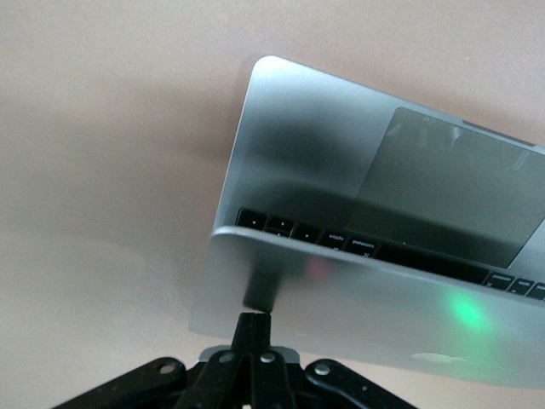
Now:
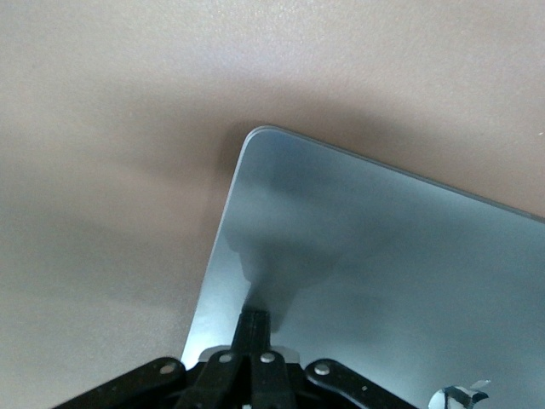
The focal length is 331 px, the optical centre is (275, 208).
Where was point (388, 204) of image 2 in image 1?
[358, 111]
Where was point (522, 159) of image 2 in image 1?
[452, 75]
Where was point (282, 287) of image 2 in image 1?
[283, 183]
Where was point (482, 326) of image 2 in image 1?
[433, 211]
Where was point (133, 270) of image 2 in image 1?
[170, 175]
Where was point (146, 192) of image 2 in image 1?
[180, 111]
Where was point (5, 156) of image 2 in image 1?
[78, 85]
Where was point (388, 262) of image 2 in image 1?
[360, 158]
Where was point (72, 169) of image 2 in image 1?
[126, 94]
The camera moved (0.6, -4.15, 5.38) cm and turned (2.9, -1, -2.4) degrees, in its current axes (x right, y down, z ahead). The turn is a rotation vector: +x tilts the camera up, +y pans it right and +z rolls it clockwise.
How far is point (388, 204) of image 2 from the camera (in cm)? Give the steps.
Same point in image 1: (358, 111)
Lens distortion: small
Corrected for the turn = (358, 111) rotated by (-2.9, 1, 2.4) degrees = (367, 132)
Shift in y = 132 − 204 = -72 px
Pixels from centre = 132 − 208 = -76 px
Depth = (focal length × move down − pixels from centre × move ahead) / shift = (331 × (-4.15) − (-76) × 5.38) / (-72) = (-1373.65 − (-408.88)) / (-72) = -964.77 / (-72) = 13.4 cm
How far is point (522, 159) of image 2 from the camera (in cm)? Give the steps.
Same point in image 1: (452, 75)
Lens distortion: small
Corrected for the turn = (452, 75) rotated by (-2.9, 1, 2.4) degrees = (461, 100)
Shift in x = 461 − 522 = -61 px
Pixels from centre = 461 − 275 = 186 px
Depth = (focal length × move right − pixels from centre × move ahead) / shift = (331 × 0.6 − 186 × 5.38) / (-61) = (198.6 − 1000.68) / (-61) = -802.08 / (-61) = 13.1 cm
